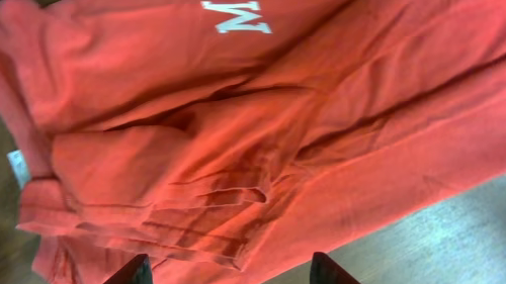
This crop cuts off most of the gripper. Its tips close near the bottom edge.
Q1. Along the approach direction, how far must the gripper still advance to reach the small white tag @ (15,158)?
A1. In the pointing direction, the distance still to close between the jaws and the small white tag @ (15,158) is 15.8 centimetres.

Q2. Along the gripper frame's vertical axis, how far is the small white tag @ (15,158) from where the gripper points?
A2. The up/down move of the end effector in its own frame that lines it up with the small white tag @ (15,158) is 4.4 centimetres down.

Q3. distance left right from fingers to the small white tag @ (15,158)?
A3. I need to move sideways to line up with the small white tag @ (15,158), and the move is 17.1 centimetres left.

